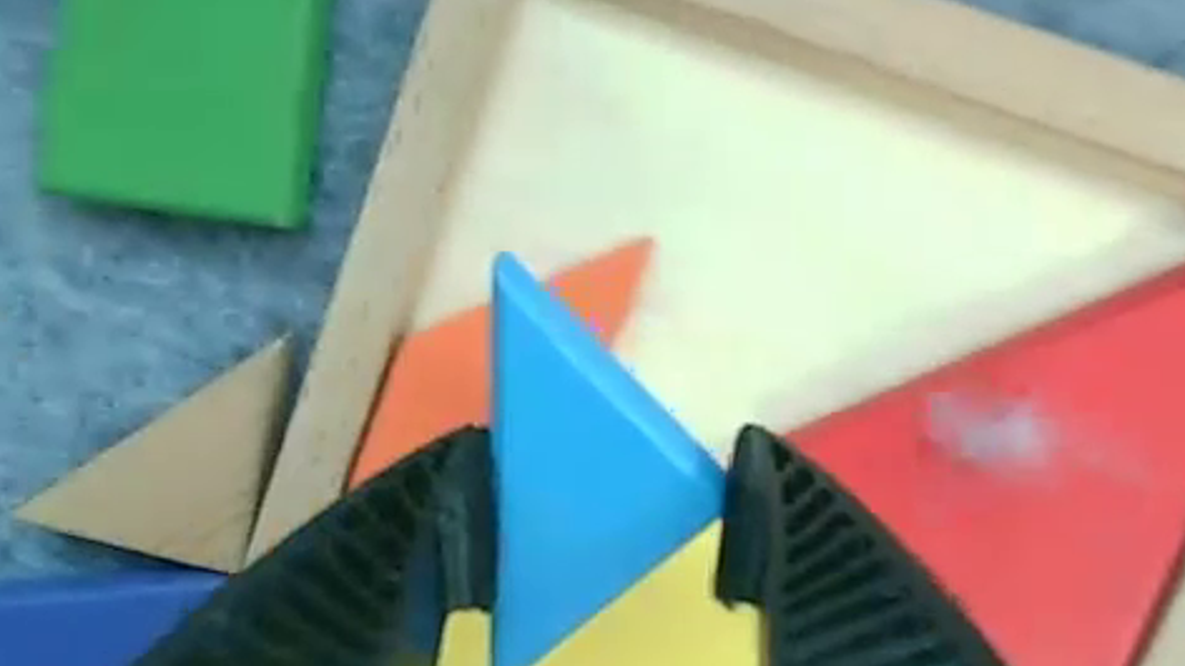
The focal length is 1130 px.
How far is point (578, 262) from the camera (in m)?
0.15
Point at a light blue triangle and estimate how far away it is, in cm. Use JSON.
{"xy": [576, 453], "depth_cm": 11.1}
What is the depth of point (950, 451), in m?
0.14
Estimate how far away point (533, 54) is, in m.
0.15
